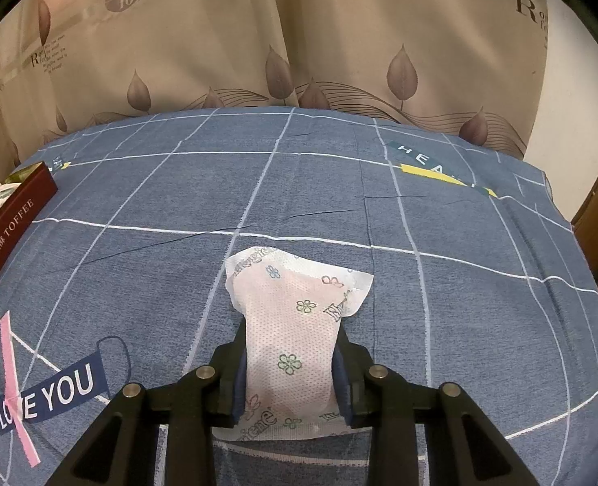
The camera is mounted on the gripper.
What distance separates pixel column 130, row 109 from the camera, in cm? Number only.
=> 35.3
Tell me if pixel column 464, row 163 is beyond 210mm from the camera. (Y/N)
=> Y
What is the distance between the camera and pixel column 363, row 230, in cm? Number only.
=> 17.4
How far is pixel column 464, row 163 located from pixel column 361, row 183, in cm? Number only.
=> 19.0
